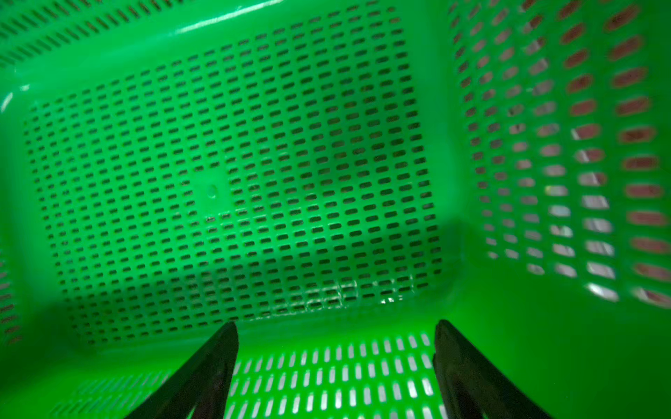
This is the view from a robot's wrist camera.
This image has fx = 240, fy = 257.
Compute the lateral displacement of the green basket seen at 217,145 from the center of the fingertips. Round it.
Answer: left 9 centimeters
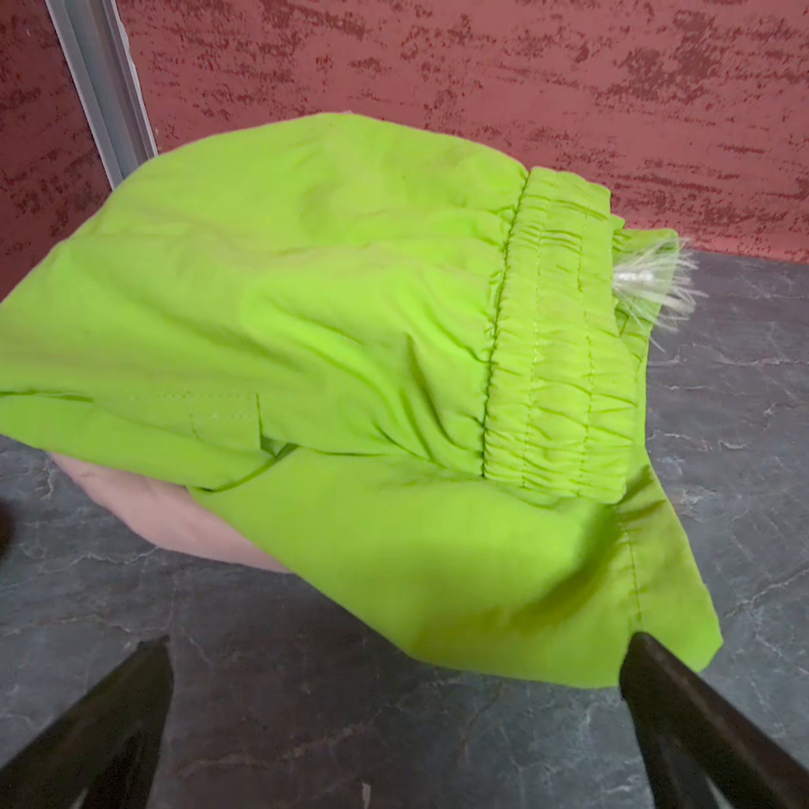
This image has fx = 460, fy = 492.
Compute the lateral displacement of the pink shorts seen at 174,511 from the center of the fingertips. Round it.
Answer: left 8 centimeters
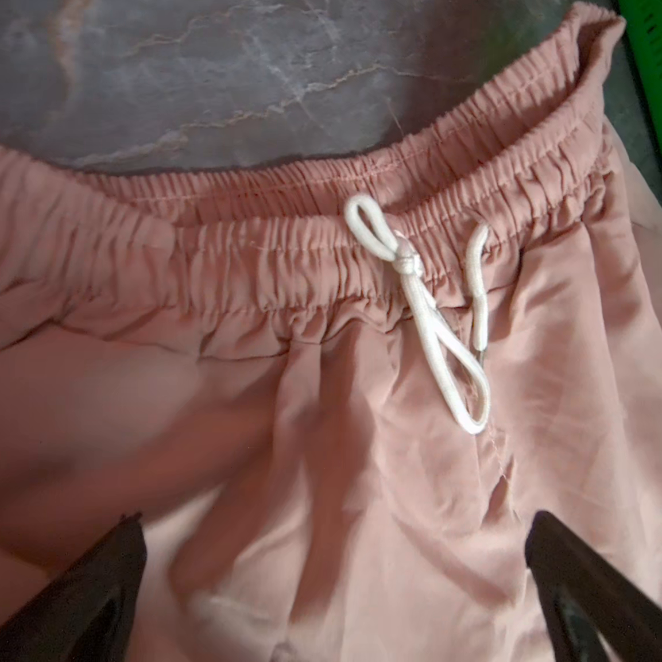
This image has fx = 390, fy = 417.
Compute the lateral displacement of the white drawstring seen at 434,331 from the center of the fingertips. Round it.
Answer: right 4 centimeters
